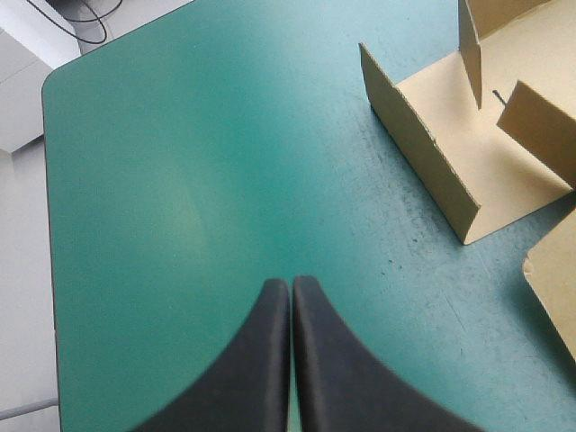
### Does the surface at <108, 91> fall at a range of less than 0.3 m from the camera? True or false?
false

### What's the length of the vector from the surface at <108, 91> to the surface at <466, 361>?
Approximately 0.531 m.

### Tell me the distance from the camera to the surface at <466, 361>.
About 0.368 m.

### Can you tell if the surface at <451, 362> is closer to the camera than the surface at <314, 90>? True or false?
true

